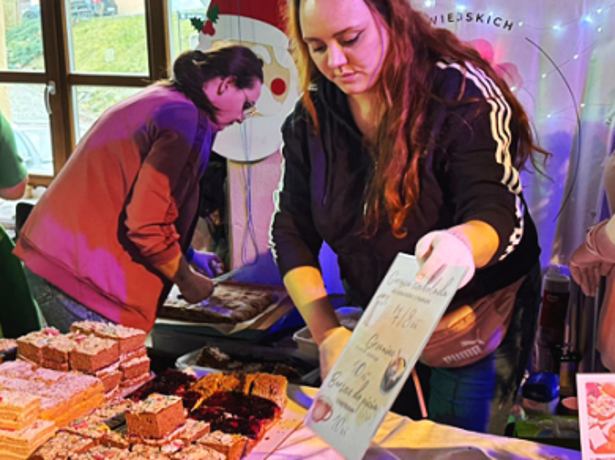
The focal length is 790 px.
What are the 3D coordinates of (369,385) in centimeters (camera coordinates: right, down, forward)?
(12, 30, 153)

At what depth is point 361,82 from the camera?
2.04 meters

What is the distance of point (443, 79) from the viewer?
203 cm

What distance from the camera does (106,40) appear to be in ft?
13.1

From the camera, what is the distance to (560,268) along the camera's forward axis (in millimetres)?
2397

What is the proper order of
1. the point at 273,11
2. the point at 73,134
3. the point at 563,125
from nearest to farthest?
the point at 563,125 < the point at 273,11 < the point at 73,134

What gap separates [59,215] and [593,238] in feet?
6.07

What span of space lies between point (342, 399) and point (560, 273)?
109 centimetres

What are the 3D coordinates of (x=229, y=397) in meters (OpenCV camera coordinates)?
(-0.18, 0.39, 1.87)

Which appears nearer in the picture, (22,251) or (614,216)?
(614,216)

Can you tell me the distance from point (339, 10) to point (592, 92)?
824 millimetres

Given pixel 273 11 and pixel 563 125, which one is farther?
pixel 273 11

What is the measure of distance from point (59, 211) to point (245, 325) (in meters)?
0.79

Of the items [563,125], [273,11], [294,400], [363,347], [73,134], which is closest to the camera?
[363,347]

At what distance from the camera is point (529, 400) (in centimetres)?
239

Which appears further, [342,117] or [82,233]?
[82,233]

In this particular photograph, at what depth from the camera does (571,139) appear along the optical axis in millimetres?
2334

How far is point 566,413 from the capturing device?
240 cm

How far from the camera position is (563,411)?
2.40m

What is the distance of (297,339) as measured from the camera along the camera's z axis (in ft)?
9.07

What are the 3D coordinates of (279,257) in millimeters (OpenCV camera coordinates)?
(-77, 78, 2250)

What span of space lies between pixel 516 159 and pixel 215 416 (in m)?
1.10

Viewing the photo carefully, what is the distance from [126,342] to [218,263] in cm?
114
